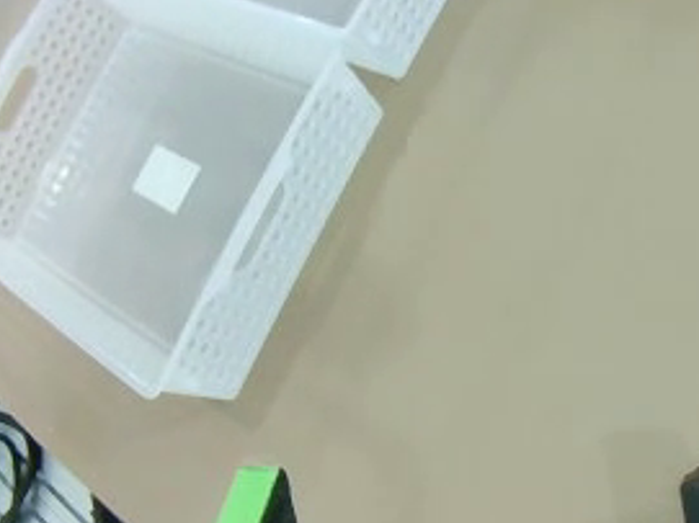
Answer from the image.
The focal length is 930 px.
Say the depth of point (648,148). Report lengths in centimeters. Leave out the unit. 46.0
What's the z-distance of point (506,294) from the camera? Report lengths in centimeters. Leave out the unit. 47.8
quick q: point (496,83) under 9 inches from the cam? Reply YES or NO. NO
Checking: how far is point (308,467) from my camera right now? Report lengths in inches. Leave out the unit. 20.0
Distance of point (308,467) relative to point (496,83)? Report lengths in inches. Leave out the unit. 9.4
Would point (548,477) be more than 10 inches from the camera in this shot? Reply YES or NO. YES
